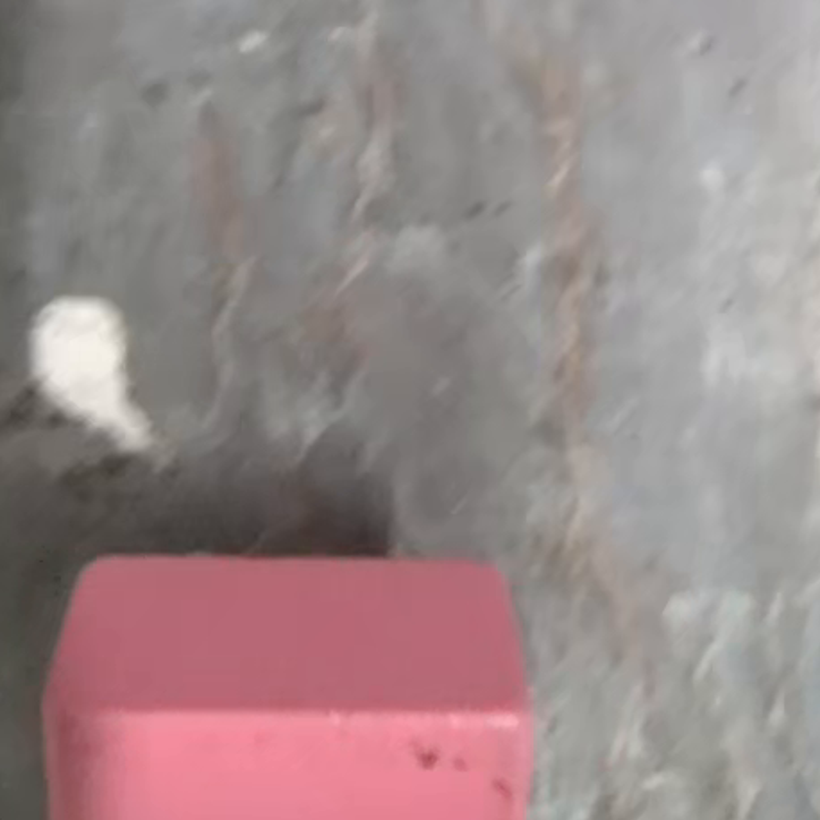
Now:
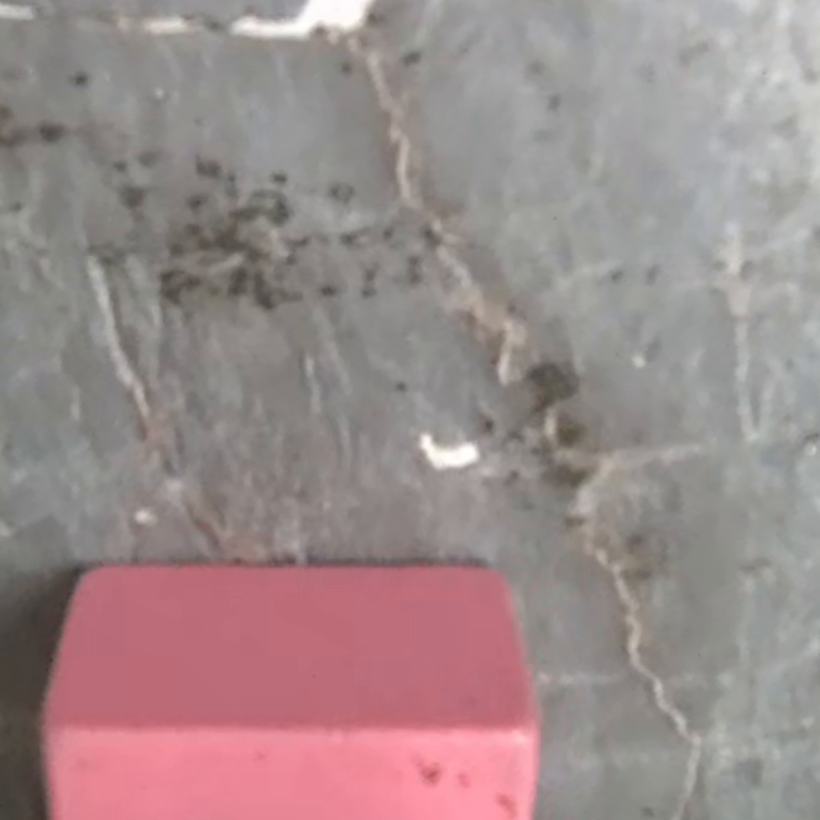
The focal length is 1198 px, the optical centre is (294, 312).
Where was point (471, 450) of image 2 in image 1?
out of view
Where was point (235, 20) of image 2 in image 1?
out of view
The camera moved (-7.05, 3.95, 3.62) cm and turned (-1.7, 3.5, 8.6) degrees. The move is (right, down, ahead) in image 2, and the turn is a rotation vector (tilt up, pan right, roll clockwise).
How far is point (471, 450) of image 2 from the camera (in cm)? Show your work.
In image 1: out of view, so can't triangulate
Depth by eye ≈ 7.8 cm
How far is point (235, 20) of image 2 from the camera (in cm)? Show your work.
In image 1: out of view, so can't triangulate
Depth by eye ≈ 6.7 cm
